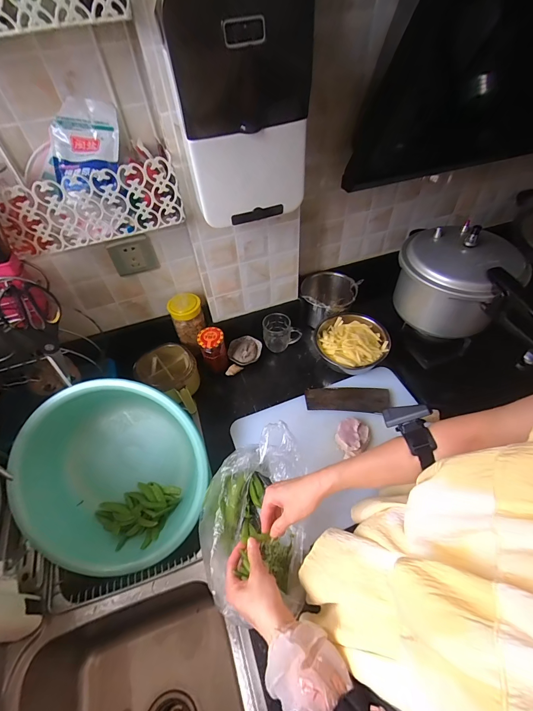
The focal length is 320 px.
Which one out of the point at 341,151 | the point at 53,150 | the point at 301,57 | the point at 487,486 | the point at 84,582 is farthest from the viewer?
the point at 341,151

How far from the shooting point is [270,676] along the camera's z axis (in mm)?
369

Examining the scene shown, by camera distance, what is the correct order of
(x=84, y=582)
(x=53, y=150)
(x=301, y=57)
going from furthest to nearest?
1. (x=84, y=582)
2. (x=53, y=150)
3. (x=301, y=57)

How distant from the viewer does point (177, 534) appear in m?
0.662

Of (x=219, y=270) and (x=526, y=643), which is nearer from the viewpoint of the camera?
(x=526, y=643)

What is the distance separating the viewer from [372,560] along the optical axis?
0.404 metres

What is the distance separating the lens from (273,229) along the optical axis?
0.694 m

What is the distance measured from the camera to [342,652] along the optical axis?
0.378 m

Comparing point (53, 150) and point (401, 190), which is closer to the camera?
point (53, 150)

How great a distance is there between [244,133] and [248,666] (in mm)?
827

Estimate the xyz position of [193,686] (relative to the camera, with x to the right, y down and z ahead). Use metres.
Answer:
(-0.153, 0.692, 0.670)

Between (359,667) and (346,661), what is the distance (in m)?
0.019

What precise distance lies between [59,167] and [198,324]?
1.333ft

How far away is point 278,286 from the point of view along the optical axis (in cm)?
83.6

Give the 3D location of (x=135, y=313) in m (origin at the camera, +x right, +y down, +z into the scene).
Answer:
(-0.340, -0.109, 0.831)

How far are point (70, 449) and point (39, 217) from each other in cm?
48.7

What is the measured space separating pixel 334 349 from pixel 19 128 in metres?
0.721

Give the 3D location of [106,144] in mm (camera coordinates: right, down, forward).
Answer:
(-271, -359, 544)

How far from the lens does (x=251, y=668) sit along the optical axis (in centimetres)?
50.4

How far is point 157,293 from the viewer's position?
0.801 meters

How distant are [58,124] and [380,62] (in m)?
0.567

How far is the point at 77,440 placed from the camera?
28.76 inches

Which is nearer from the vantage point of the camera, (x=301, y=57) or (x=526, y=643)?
(x=526, y=643)
